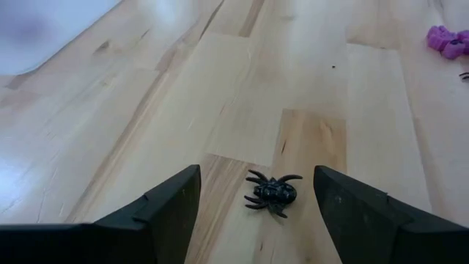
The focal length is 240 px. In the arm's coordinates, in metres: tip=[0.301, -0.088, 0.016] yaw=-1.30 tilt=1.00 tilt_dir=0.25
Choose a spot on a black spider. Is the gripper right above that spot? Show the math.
Black spider: pixel (275, 193)
Spot straight below the gripper: (254, 196)
Gap right in the picture ≈ 0.012 m
Gap up in the picture ≈ 0.001 m
Picture right, in the arm's axes = (cos(yaw), sin(yaw)) = (cos(-1.30), sin(-1.30)) = (0.267, -0.964)
Picture up, in the arm's axes = (-sin(yaw), cos(yaw)) = (0.964, 0.267)
Move = gap right × picture right + gap up × picture up = 0.012 × (0.267, -0.964) + 0.001 × (0.964, 0.267) = (0.004, -0.011) m
Target = tip + move = (0.301, -0.088) + (0.004, -0.011) = (0.305, -0.099) m
Length of the move = √(0.004² + (-0.011)²) = 0.012 m
Lined up (within 0.02 m)? 0.012 < 0.02, so yes
